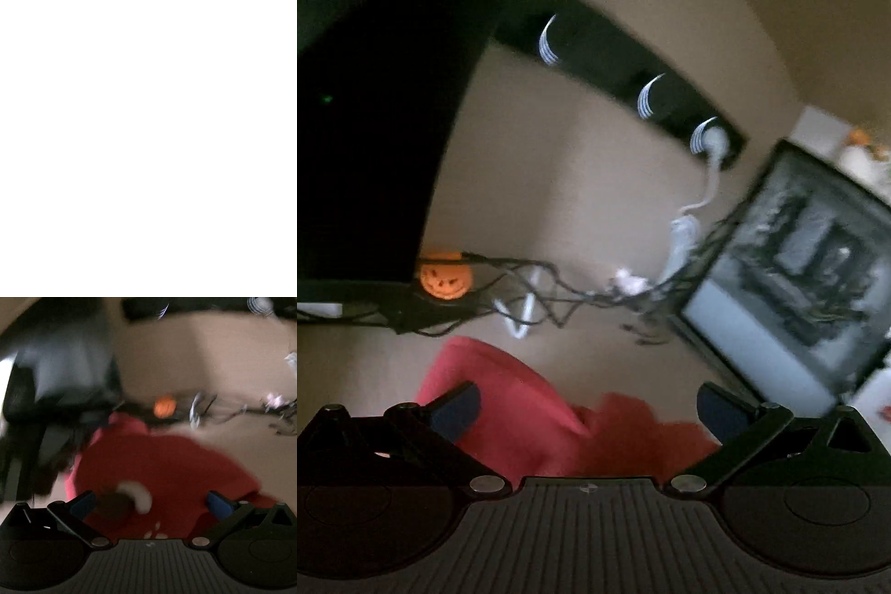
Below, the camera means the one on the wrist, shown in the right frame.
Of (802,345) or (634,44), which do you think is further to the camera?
(802,345)

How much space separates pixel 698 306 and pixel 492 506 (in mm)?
604

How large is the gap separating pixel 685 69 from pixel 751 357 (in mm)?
466

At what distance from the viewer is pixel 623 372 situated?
440mm

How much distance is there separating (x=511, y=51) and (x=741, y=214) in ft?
1.471

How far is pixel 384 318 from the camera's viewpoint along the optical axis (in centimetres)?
30.1

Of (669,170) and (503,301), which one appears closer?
(503,301)

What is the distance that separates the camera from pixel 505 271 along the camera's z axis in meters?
0.442

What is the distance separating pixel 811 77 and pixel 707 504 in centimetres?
76.0

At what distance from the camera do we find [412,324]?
1.053 feet

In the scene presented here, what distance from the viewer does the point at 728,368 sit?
567 mm

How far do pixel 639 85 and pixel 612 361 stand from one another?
1.178ft

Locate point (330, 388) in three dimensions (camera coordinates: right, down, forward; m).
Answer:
(-0.219, 0.075, 0.218)

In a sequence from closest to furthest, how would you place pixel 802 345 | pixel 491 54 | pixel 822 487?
pixel 822 487 → pixel 491 54 → pixel 802 345

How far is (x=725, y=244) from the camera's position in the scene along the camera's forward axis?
57.9 cm

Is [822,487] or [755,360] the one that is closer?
[822,487]

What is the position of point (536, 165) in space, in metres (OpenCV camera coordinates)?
(-0.070, -0.163, 0.403)

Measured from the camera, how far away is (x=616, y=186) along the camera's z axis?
0.496 metres

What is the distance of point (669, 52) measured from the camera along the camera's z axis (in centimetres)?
36.6

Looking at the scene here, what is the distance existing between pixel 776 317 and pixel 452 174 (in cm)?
51.4

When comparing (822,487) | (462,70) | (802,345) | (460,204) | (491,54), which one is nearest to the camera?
(822,487)

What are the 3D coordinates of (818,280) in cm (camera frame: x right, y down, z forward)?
(35.4, -2.7, 46.0)

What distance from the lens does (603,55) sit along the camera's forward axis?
323mm
